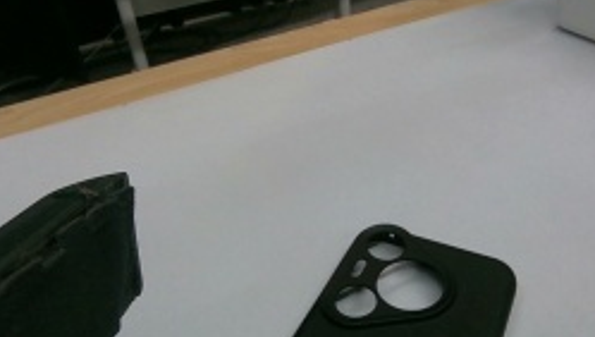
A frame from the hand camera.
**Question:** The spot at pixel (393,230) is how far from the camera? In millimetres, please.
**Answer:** 252 mm

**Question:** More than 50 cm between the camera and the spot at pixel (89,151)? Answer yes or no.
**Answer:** no

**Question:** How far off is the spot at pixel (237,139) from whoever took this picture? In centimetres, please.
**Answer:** 34.8 cm

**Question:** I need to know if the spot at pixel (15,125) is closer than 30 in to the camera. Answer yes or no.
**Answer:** yes

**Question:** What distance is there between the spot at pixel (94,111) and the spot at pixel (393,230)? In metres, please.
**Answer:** 0.282 m

